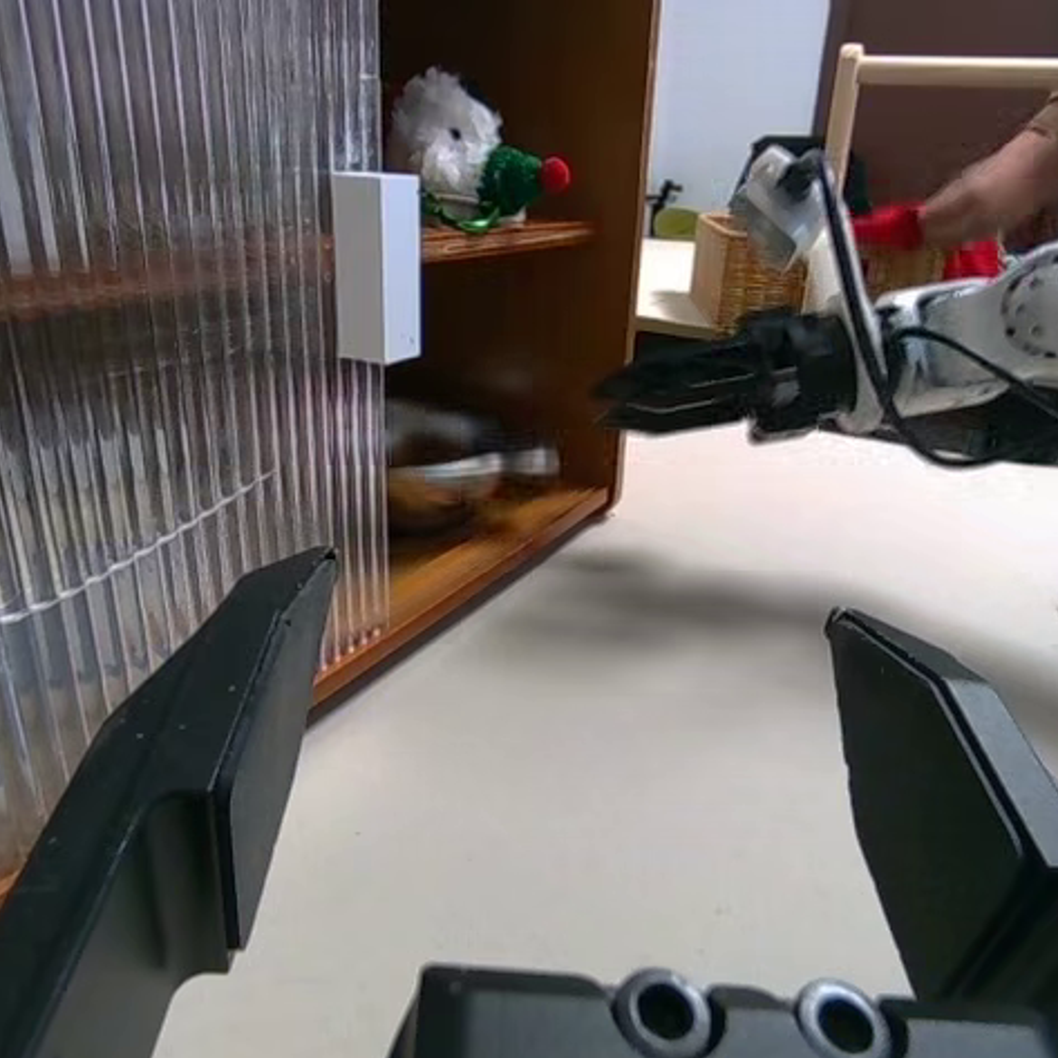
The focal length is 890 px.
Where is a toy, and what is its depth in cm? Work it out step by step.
Pixel: (479, 180)
Endpoints: (394, 107), (524, 210)
Size in the image = sqrt((524 - 394)**2 + (210 - 107)**2) = 166 px
Actual size ~ 6.8 cm
Distance from the camera = focal length * actual size / size in the image = 890 * 6.8 / 166 = 36.5 cm
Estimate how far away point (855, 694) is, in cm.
10.4
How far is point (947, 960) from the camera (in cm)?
8.0
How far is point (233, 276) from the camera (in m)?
0.250
